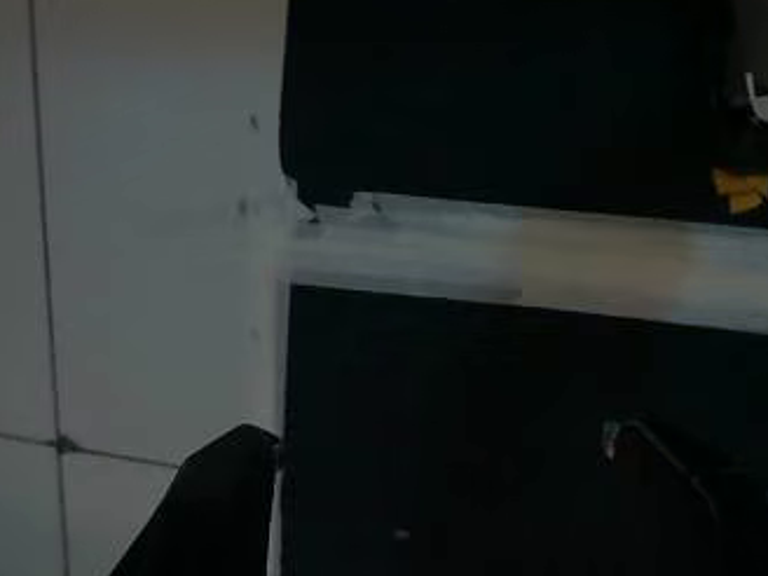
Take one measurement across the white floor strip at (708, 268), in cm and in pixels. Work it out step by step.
True span: about 6.7 cm
Endpoints: (703, 324), (713, 227)
Apparent span = sqrt((713 - 703)^2 + (324 - 227)^2) = 98 px
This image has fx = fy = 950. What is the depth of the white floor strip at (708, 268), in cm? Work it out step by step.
Distance = focal length * true span / apparent span = 950 * 6.7 / 98 = 64.9 cm
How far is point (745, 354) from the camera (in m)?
0.65
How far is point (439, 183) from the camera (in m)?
0.64
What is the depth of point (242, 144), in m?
0.66
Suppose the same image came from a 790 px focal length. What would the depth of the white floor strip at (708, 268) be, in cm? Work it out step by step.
Distance = focal length * true span / apparent span = 790 * 6.7 / 98 = 54.0 cm
